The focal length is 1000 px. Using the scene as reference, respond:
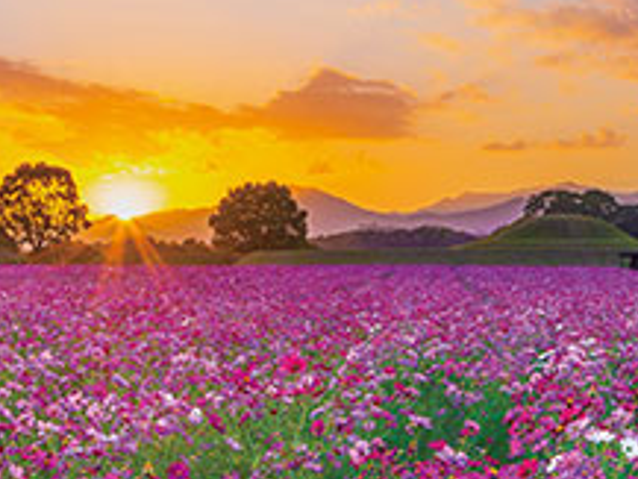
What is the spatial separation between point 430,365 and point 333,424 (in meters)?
3.51

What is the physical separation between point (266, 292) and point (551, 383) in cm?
1187

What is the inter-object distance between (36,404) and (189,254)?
4821 cm

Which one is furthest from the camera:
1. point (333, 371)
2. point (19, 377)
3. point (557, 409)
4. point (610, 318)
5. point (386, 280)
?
point (386, 280)

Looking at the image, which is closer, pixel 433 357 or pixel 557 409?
pixel 557 409

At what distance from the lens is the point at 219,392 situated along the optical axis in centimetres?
771

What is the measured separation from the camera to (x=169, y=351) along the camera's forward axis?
10015mm

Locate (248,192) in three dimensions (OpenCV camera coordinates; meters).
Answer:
(-5.46, -3.50, 75.64)

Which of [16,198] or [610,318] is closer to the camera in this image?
[610,318]

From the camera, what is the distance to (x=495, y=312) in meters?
14.7

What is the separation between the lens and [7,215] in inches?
2768

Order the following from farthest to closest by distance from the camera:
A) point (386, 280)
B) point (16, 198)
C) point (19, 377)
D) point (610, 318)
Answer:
1. point (16, 198)
2. point (386, 280)
3. point (610, 318)
4. point (19, 377)

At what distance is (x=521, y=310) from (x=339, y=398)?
7980 millimetres

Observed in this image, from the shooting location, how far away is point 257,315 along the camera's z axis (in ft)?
45.8

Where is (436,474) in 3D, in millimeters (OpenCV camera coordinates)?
(591, 1239, 5418)

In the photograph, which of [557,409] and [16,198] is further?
[16,198]

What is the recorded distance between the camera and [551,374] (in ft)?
25.6

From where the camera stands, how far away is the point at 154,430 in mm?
5937

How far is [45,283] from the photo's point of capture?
67.0ft

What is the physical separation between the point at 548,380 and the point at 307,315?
678 centimetres

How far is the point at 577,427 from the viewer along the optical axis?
17.5 feet

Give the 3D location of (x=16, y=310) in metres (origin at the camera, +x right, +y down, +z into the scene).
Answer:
(-4.31, 1.01, 13.74)

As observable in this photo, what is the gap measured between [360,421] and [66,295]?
11.4 metres
